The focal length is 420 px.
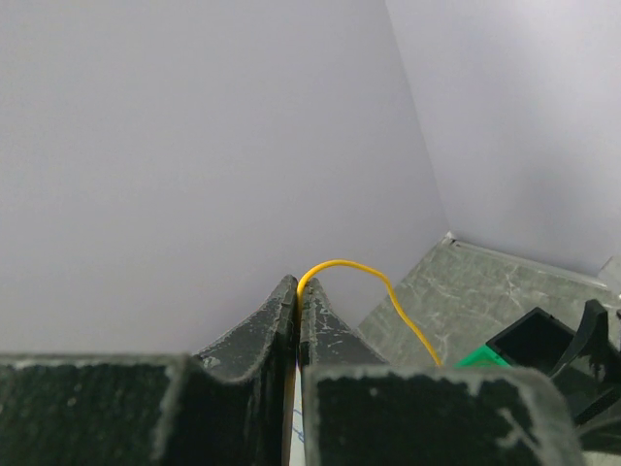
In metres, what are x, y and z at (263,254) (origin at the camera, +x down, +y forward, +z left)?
(0.042, 0.800, 0.089)

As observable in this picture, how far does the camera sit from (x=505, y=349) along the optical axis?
724 millimetres

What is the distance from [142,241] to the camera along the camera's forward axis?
66.5 cm

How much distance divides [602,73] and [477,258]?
48.4 centimetres

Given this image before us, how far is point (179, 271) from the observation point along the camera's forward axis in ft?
2.34

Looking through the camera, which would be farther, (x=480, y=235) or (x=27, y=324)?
(x=480, y=235)

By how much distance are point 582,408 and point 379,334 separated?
1.795 feet

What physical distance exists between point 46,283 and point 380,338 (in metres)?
0.65

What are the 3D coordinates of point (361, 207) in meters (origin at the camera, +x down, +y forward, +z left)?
(-0.056, 0.921, -0.113)

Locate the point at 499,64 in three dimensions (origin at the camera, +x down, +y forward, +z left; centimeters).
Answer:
(-30.1, 74.0, -33.8)

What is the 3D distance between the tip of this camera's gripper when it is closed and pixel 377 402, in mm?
118

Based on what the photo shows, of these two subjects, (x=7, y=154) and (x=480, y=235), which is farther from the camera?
(x=480, y=235)

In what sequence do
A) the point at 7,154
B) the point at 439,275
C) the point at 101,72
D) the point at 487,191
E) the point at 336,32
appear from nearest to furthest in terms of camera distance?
the point at 7,154 → the point at 101,72 → the point at 336,32 → the point at 487,191 → the point at 439,275

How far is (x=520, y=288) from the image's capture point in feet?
2.89

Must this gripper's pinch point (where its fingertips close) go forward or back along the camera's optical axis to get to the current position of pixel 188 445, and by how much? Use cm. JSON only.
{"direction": "back", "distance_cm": 11.6}

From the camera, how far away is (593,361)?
1.309 ft

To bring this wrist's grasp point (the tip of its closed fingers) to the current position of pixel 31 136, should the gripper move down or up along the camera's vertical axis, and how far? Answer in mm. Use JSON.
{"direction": "up", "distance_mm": 145}

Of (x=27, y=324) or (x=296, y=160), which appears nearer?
(x=27, y=324)

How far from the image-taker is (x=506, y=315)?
843mm

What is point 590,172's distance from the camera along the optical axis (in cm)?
73.9

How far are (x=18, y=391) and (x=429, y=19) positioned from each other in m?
0.90

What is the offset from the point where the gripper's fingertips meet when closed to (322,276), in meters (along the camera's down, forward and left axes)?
(0.075, 0.755, -0.030)

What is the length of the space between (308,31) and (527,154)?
1.580 ft

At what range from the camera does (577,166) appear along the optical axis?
2.456 feet

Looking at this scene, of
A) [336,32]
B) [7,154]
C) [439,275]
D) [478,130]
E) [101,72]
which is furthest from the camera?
[439,275]

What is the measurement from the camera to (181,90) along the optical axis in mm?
650

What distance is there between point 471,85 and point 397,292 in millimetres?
491
